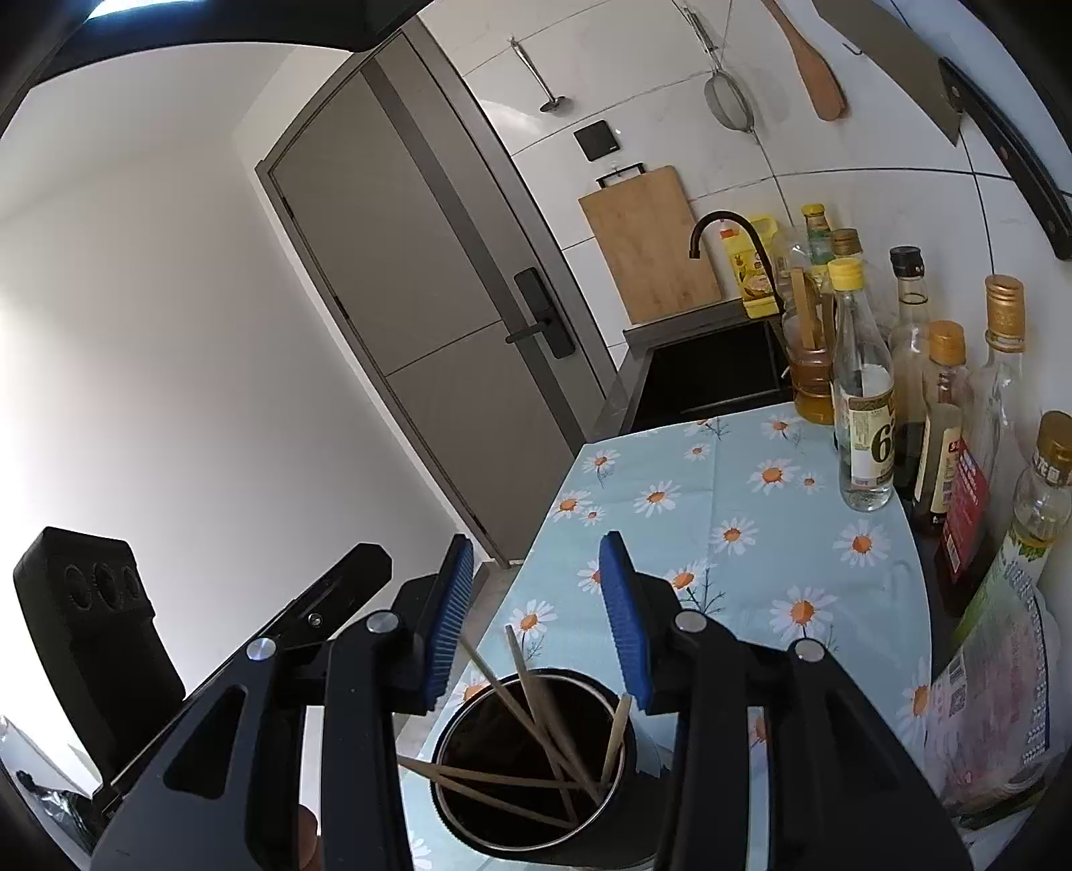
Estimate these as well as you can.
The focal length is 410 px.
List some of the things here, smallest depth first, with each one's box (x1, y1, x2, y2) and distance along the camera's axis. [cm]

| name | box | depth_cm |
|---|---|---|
| wooden chopstick | [600, 693, 632, 784] | 14.0 |
| wooden chopstick | [397, 756, 584, 790] | 14.8 |
| clear glass bottle | [829, 258, 895, 511] | 26.9 |
| yellow plastic bottle | [720, 214, 778, 319] | 81.9 |
| wooden cutting board | [579, 166, 722, 324] | 88.3 |
| gray door | [262, 35, 604, 561] | 114.1 |

